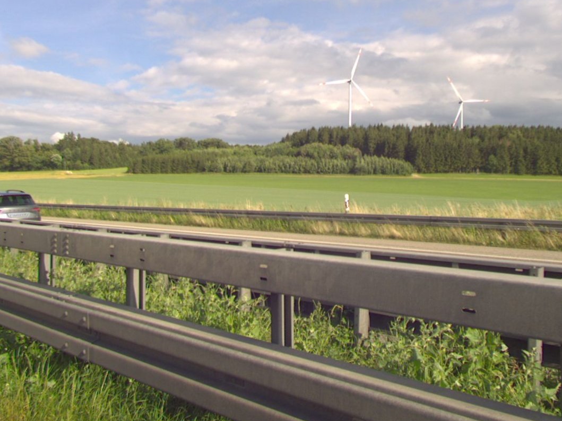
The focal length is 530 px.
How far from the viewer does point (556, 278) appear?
951cm

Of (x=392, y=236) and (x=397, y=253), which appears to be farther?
(x=392, y=236)

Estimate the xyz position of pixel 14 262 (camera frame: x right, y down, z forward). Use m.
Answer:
(-3.74, 0.71, 7.48)

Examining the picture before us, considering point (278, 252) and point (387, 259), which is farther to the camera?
point (278, 252)

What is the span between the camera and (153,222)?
25398mm

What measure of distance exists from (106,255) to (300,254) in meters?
4.99

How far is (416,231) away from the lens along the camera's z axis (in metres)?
16.7

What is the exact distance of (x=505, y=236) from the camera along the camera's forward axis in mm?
15014

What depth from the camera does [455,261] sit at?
11546 mm

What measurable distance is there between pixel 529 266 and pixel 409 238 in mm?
5780

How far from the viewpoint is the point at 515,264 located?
437 inches

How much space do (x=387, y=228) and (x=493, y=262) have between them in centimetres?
608

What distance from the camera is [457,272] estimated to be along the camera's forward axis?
34.1 ft

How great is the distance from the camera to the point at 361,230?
1788 cm

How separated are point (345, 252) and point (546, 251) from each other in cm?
523

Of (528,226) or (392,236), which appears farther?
(392,236)

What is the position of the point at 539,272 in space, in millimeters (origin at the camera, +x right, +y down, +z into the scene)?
(4889, 1126, 10116)

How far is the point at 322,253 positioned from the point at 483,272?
167 inches

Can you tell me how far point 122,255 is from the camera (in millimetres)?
13635

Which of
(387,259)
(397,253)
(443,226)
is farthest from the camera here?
(443,226)

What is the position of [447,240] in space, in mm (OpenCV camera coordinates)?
(4940, 874, 15828)

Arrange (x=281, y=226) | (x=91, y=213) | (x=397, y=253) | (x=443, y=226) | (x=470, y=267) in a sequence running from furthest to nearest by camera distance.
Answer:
(x=281, y=226) > (x=443, y=226) > (x=91, y=213) > (x=397, y=253) > (x=470, y=267)

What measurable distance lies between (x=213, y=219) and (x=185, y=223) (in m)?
1.58
